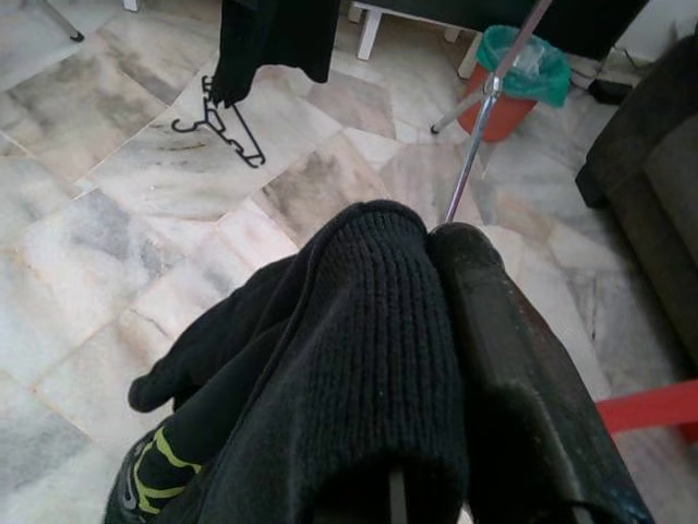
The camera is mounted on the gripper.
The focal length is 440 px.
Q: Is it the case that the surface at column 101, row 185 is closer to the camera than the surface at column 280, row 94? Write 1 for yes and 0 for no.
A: 1
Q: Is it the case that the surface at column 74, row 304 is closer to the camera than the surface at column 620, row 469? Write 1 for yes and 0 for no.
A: 0
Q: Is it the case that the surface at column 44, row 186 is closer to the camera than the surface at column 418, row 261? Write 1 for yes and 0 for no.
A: 0
